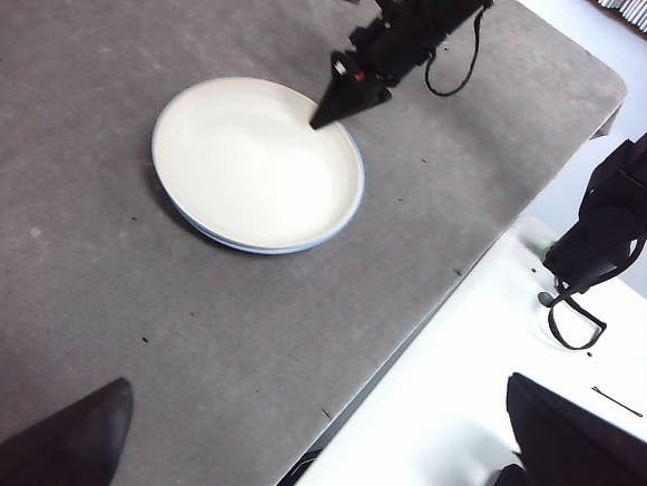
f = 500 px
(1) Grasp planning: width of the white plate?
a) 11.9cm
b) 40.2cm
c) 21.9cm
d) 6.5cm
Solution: c)
